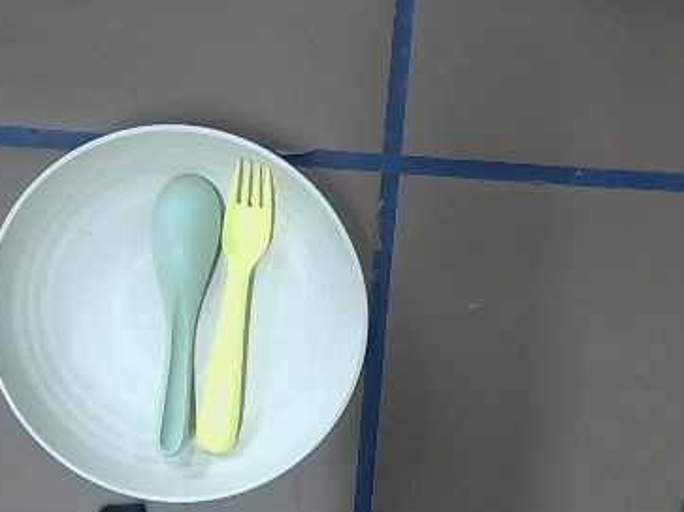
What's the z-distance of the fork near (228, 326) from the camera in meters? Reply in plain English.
The distance between the lens and the fork near (228, 326) is 0.469 m.
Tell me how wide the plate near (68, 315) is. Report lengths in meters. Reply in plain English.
From the image, the width of the plate near (68, 315) is estimated at 0.199 m.
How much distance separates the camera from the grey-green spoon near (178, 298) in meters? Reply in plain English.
Relative to the camera, the grey-green spoon near (178, 298) sits at a depth of 0.468 m.
